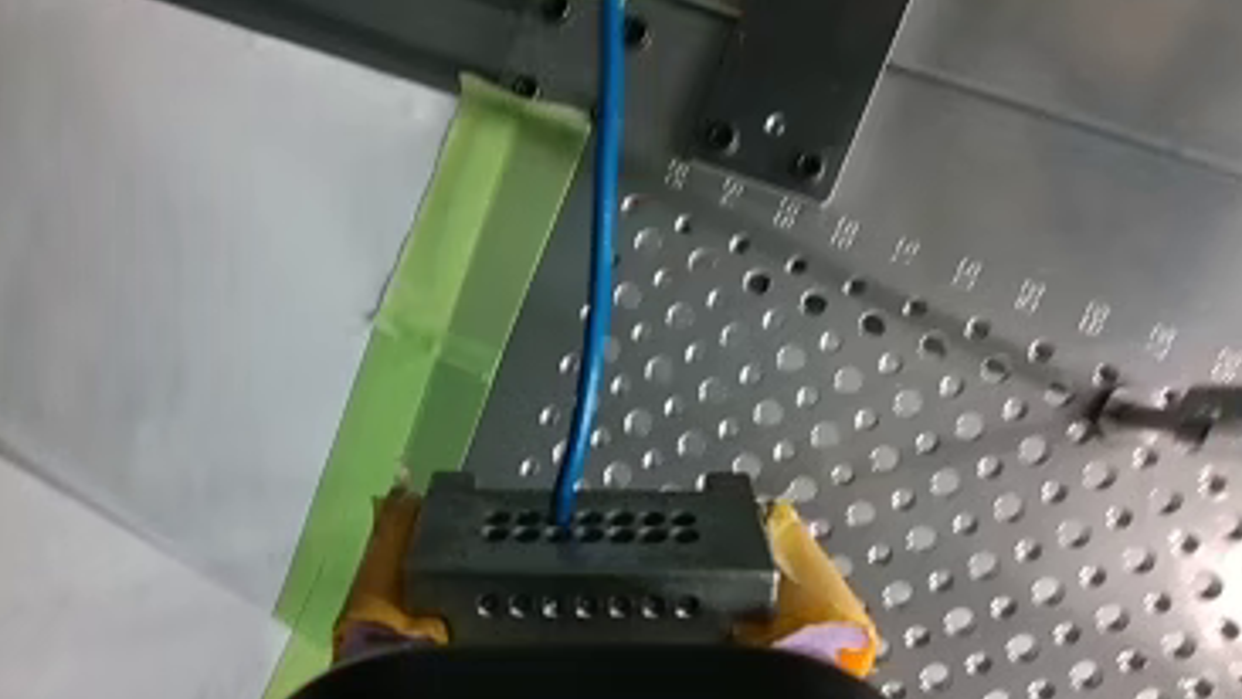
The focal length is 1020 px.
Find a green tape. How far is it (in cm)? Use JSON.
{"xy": [514, 147], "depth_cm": 36.4}
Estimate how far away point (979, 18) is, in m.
0.326
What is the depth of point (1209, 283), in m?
0.311
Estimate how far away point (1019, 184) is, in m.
0.324
